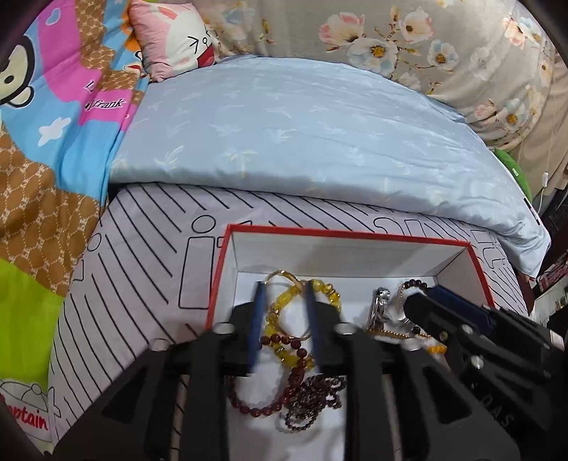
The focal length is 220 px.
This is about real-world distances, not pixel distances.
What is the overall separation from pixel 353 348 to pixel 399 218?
23.9cm

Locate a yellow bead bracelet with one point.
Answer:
[321,285]

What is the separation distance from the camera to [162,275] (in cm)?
17.7

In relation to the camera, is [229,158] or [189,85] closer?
[229,158]

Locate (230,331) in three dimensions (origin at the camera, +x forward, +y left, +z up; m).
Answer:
(0.077, 0.021, -0.039)

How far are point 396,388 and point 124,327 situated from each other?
0.199 m

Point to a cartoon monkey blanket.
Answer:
(43, 117)

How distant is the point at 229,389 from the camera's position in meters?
0.124

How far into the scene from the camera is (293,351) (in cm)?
14.7

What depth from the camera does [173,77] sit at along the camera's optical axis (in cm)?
49.9

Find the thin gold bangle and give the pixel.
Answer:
(286, 275)

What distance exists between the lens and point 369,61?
0.689m

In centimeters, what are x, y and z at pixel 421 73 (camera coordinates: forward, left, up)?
(65.5, -63.1, 72.0)

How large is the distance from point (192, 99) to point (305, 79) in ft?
1.205

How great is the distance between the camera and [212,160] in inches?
9.21

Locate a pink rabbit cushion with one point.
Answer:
(174, 39)

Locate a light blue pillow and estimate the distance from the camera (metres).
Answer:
(302, 142), 0.279 metres

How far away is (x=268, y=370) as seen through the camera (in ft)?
0.458

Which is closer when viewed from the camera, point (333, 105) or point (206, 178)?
point (206, 178)

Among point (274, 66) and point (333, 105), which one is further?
point (274, 66)

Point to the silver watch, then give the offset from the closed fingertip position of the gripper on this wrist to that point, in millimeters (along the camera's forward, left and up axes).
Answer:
(380, 305), offset (47, -88, -34)

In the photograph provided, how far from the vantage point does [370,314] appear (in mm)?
175

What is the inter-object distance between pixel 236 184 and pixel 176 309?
14.7 centimetres
